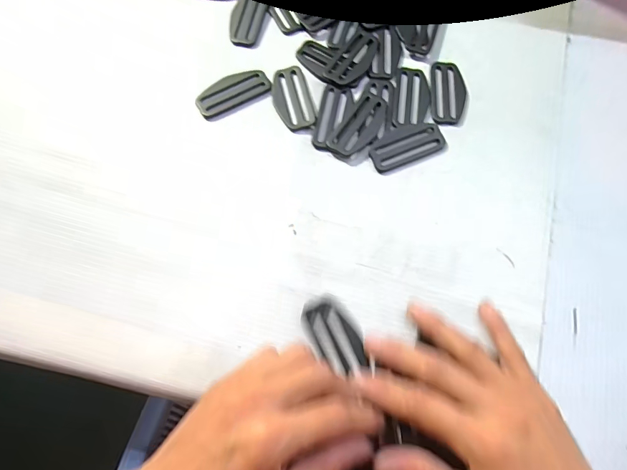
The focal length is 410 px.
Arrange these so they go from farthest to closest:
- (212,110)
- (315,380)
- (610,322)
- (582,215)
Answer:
(212,110) → (582,215) → (610,322) → (315,380)

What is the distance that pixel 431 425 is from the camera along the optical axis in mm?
210

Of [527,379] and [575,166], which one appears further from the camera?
[575,166]

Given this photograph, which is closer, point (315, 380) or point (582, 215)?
point (315, 380)

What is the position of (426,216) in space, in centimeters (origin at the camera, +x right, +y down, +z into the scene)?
(8.2, -1.4, 29.0)

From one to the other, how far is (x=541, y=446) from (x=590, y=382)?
7.8 cm

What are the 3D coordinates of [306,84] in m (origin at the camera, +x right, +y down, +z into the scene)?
(-0.005, -0.121, 0.332)

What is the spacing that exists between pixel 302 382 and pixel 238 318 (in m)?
0.076

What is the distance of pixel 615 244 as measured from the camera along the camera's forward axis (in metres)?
0.275

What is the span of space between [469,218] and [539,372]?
0.362ft

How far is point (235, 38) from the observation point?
357mm

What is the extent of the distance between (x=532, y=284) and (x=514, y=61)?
195mm

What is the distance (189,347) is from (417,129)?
226 mm

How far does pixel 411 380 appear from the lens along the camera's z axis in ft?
0.748

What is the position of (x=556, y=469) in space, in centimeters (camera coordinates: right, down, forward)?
(11.8, 11.4, 19.1)

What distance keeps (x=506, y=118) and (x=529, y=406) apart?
21.5 centimetres

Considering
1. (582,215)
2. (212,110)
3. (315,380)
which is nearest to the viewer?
(315,380)

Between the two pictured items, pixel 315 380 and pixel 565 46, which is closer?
pixel 315 380

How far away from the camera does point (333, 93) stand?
328 mm

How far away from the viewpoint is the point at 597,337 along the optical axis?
25.4 centimetres

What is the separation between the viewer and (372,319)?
0.265 meters

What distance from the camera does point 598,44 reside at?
34.3 cm

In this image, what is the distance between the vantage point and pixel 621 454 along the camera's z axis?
230 mm
